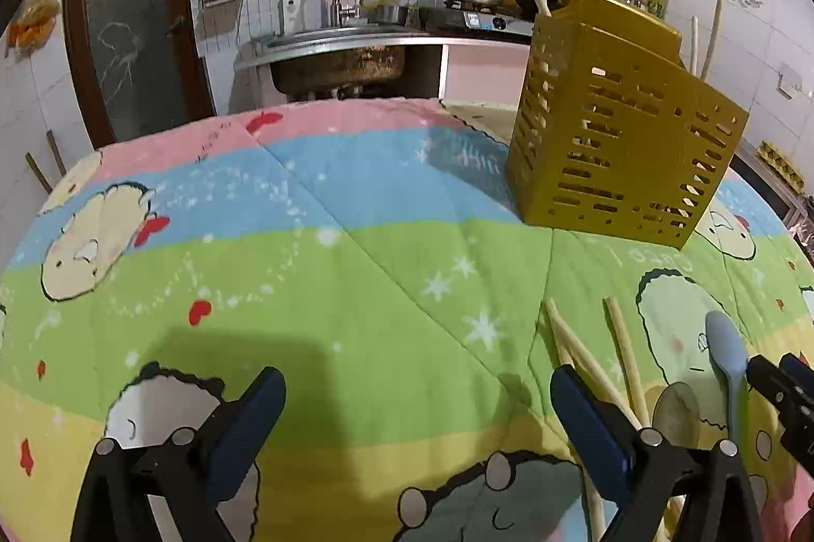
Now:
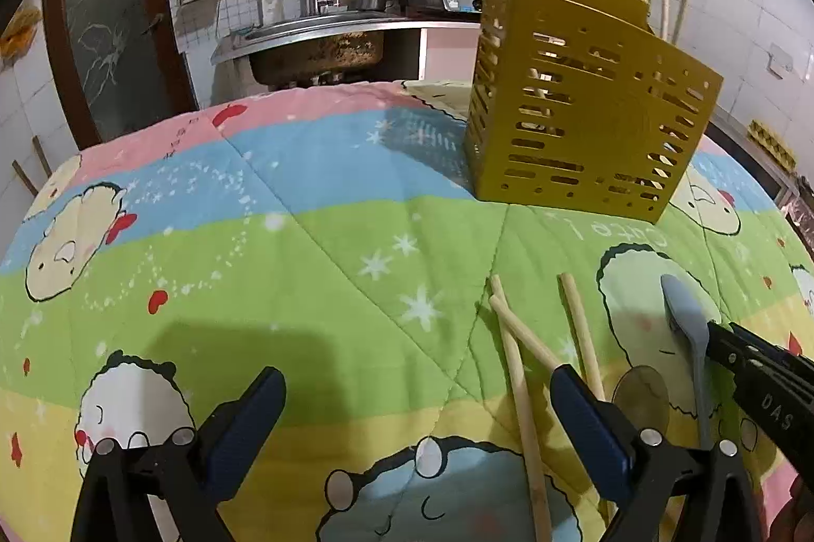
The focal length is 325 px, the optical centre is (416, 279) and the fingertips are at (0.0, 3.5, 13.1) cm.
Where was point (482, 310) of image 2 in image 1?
[539, 331]
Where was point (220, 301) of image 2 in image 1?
[273, 316]
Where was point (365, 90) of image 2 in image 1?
[403, 106]
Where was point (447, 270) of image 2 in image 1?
[507, 293]
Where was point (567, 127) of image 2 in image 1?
[613, 159]
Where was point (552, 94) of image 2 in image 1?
[601, 127]
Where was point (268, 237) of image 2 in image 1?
[323, 252]
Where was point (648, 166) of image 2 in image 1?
[679, 195]
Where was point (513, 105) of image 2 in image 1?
[566, 136]
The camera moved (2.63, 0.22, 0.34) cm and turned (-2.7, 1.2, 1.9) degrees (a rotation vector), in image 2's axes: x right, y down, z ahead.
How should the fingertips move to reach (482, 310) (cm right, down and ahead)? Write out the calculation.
Same point in image 1: (539, 331)
Lens distortion: too large to triangulate
Depth ≈ 14.2 cm
Right of the camera = (x − centre x) × depth / focal length = (482 − 416) × 14.2 / 325 = 2.9 cm
Down from the camera = (y − centre y) × depth / focal length = (310 − 279) × 14.2 / 325 = 1.4 cm
Offset = (right, down, depth) − fingertips = (2.9, 1.4, 14.2) − (0.0, 3.5, 13.1) = (2.9, -2.1, 1.1) cm
Between the fingers? no
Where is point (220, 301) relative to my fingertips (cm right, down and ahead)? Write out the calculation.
Same point in image 1: (273, 316)
Lens distortion: too large to triangulate
Depth ≈ 13.7 cm
Right of the camera ≈ -9.5 cm
Down from the camera ≈ 1.1 cm
Offset = (right, down, depth) − fingertips = (-9.5, 1.1, 13.7) − (0.0, 3.5, 13.1) = (-9.5, -2.4, 0.6) cm
Between the fingers? no
